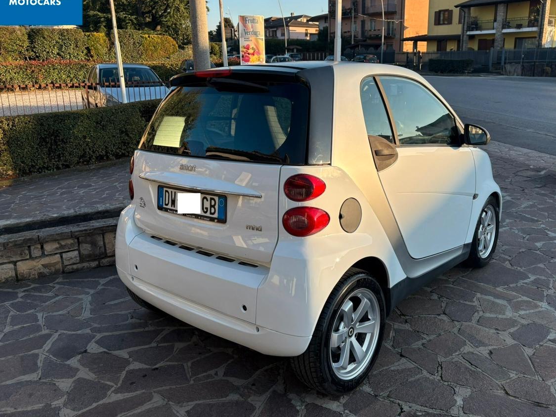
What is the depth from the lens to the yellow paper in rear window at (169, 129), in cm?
311.1
